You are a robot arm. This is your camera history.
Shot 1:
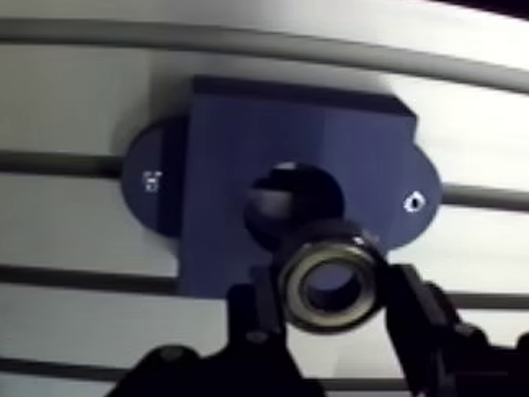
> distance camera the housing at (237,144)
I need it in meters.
0.202 meters.
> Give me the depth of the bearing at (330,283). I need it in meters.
0.183 meters.
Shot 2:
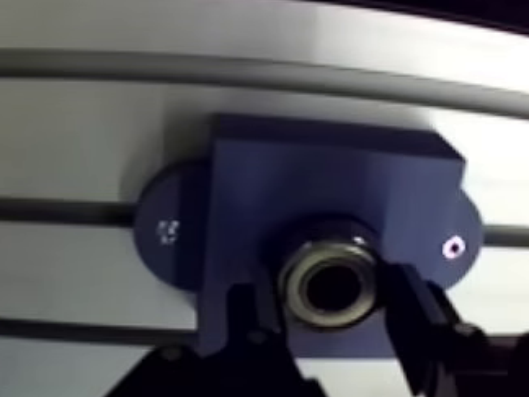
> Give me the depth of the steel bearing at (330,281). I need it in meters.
0.182 meters.
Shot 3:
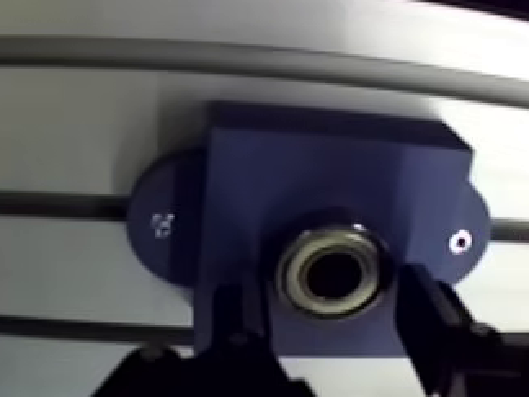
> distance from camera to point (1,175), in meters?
0.186 meters.
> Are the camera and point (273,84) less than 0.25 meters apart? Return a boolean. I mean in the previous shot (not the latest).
True
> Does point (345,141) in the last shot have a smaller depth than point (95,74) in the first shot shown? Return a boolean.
True
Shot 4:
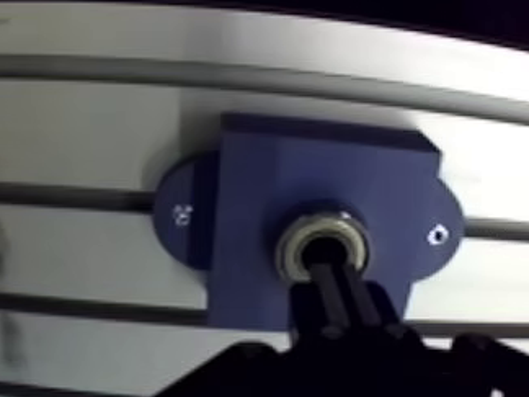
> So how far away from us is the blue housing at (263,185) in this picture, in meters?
0.209 meters.
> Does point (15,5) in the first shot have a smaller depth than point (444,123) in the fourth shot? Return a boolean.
True
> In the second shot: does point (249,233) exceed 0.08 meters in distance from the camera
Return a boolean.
True
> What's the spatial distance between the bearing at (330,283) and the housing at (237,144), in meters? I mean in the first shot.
0.054 meters.
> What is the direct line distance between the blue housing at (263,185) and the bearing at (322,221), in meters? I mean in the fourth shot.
0.023 meters.
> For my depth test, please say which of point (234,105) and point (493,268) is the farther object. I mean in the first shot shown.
Point (493,268).
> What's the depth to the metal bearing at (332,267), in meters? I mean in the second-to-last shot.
0.178 meters.
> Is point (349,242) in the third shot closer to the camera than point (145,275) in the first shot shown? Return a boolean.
True
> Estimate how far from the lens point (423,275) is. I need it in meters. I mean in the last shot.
0.241 meters.
